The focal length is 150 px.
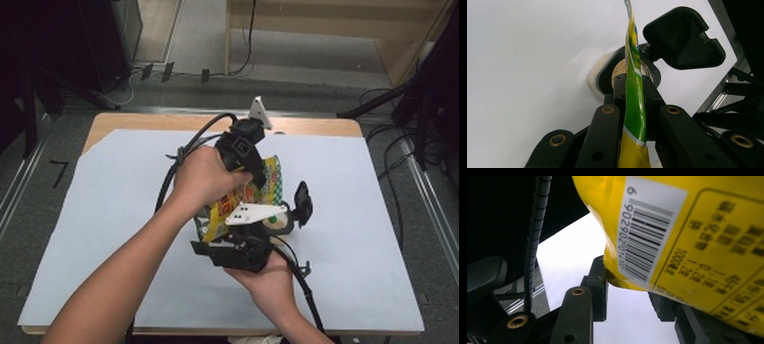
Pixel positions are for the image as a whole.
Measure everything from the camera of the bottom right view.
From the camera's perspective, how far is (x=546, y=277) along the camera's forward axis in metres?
0.317

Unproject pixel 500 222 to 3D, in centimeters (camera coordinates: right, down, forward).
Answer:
(-70.2, -22.8, 92.3)

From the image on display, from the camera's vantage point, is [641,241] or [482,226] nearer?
[641,241]

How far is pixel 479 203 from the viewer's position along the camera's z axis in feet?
2.681

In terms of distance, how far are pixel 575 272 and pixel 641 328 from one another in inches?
6.35

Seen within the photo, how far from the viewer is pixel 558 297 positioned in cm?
27.1

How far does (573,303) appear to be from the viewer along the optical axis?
2.59 inches

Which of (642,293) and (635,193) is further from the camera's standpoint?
(642,293)

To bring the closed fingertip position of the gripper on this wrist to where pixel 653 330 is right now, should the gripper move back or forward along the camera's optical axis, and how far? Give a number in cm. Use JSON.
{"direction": "forward", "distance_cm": 7.6}

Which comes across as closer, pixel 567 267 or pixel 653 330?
pixel 653 330

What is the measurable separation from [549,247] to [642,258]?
1.198 ft

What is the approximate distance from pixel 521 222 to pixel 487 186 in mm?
243

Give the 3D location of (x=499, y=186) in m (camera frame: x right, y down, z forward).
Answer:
(-0.620, -0.395, 0.810)

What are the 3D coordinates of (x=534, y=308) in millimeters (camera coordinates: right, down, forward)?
(-624, 379, 1172)

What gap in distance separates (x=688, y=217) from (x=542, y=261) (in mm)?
363

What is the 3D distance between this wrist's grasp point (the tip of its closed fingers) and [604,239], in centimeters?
22.4

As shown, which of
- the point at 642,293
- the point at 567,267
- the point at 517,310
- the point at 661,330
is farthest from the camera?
the point at 517,310

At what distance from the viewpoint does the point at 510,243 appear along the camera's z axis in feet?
3.423

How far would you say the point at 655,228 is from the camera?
0.047m

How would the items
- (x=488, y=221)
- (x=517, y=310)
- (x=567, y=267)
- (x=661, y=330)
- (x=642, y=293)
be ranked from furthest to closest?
(x=517, y=310)
(x=488, y=221)
(x=567, y=267)
(x=642, y=293)
(x=661, y=330)

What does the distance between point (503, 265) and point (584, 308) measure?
26.6 cm

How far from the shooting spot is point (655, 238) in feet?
0.162

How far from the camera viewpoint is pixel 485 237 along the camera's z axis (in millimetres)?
944

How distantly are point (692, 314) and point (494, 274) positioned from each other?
0.288 metres

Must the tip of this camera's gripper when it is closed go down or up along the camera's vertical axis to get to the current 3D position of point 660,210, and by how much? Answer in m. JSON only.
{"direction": "up", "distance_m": 0.021}

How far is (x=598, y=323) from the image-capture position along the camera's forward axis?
0.218 meters

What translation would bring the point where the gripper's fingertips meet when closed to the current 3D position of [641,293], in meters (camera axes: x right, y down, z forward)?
(0.030, 0.044, 0.111)
